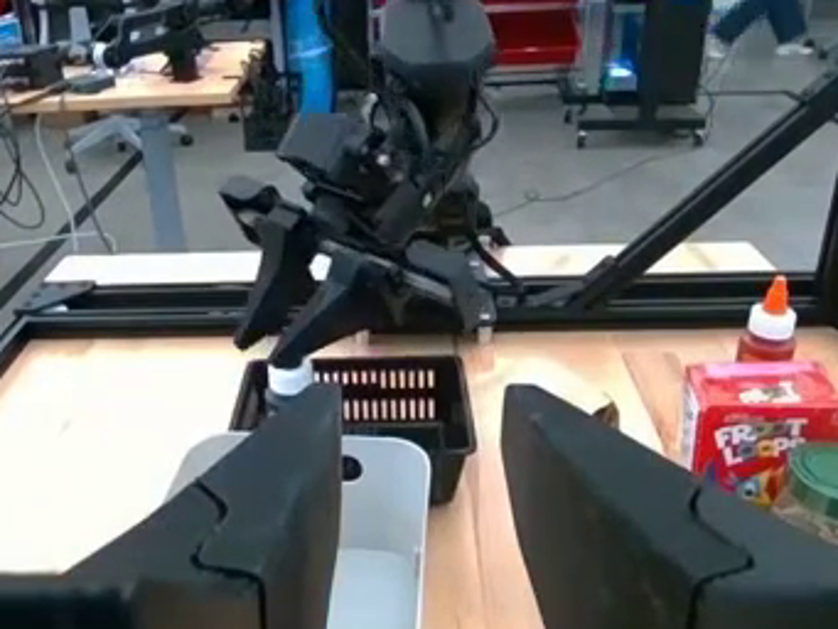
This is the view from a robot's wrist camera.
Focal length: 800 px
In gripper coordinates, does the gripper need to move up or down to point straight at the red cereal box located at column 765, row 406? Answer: down
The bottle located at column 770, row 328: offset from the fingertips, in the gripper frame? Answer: right 242 millimeters / down 132 millimeters / forward 347 millimeters
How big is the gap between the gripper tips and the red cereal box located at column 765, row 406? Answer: 319 millimeters
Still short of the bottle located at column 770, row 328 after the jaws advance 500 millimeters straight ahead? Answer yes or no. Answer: no
